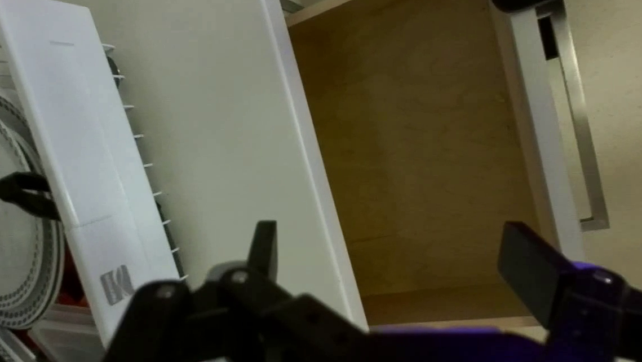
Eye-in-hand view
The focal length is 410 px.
Between the surface at (465, 225) and the counter located at (216, 109), which is further from where the shot was taken? Reply in plain English. That's the surface at (465, 225).
Depth reading at the black handle located at (27, 195)? Round it. Reply in plain English. Close to 39 cm.
What's the depth to the surface at (30, 271)? Round it. Reply in plain English. Looks like 48 cm.
Tell me how much more distant the surface at (622, 39) is than the surface at (323, 20). Round it. Reply in plain English. Just about 58 cm.
At what distance from the camera does the surface at (420, 22) appear? Round it. Reply in plain English. About 50 cm from the camera.
Camera-to-surface at (243, 17) range? Round it. Reply in plain English. Roughly 41 cm from the viewpoint.
